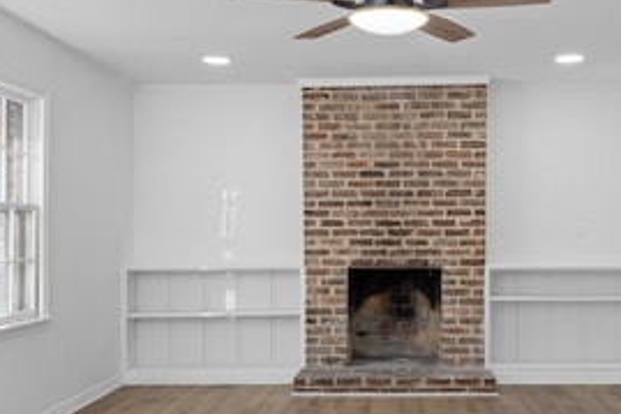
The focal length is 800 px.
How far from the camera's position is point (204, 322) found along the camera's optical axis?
259 inches

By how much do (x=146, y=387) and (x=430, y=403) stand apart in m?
2.27

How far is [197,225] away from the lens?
6688 mm

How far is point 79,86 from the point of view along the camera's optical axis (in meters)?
5.71

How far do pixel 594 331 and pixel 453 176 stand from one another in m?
1.70

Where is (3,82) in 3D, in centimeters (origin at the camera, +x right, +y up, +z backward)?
(-168, 68, -468)

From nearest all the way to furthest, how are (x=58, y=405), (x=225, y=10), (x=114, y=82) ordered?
(x=225, y=10)
(x=58, y=405)
(x=114, y=82)

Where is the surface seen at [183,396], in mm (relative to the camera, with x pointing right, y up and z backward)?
(-928, -1415, -6046)

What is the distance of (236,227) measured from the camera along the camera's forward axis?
6662 millimetres

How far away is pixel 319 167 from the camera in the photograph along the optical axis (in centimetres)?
637

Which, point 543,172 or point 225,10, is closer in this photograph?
point 225,10

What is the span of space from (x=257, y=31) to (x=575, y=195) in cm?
305

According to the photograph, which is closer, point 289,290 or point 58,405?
point 58,405

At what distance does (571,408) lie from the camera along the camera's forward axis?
5.31 m

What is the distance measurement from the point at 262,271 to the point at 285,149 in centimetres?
102

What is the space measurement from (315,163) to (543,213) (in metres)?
1.91

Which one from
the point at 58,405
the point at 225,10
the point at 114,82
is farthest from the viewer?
the point at 114,82

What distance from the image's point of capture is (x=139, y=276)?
6.65 metres

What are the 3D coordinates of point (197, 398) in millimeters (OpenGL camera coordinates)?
(-816, -1415, -5963)

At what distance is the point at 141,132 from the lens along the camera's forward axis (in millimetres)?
6764

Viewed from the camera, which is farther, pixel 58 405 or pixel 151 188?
pixel 151 188

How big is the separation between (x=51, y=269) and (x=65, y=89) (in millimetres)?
1185

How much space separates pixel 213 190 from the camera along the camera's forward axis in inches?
264
